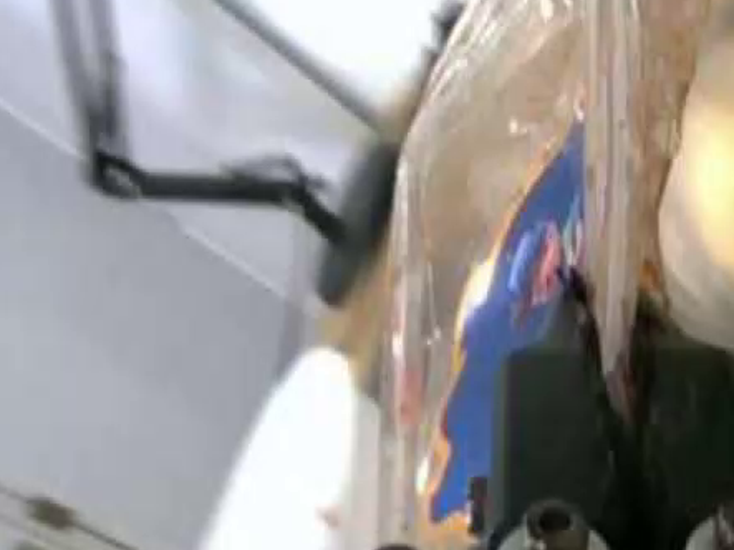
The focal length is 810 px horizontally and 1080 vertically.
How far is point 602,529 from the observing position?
94 millimetres

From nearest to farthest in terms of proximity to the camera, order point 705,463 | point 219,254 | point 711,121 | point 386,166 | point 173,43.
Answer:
point 705,463, point 711,121, point 386,166, point 173,43, point 219,254

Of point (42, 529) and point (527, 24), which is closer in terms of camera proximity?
point (527, 24)

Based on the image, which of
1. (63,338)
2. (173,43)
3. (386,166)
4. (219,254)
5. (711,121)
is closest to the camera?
(711,121)

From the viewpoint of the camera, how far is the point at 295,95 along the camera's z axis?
1.058 metres

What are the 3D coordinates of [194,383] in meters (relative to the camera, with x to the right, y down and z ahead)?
(-0.251, 0.125, 1.313)

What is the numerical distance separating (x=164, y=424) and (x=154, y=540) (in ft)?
0.443

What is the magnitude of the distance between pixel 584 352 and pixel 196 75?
1013 millimetres

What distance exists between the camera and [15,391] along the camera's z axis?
1.175 m

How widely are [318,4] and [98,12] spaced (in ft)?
0.828

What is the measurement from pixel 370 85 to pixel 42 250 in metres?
0.522

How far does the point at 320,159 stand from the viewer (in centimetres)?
110.7

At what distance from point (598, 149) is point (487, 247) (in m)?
0.029

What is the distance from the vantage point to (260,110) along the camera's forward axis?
1.089 m

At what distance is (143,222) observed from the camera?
136.3 centimetres

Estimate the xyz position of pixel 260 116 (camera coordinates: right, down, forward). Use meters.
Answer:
(-0.127, -0.150, 1.098)

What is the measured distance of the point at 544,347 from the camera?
0.119 meters

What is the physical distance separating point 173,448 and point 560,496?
1206 millimetres

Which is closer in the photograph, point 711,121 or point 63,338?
point 711,121

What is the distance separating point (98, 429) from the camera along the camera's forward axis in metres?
1.207

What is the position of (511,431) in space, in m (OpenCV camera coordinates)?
(0.019, 0.016, 0.106)

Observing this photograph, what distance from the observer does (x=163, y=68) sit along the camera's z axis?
1096 mm
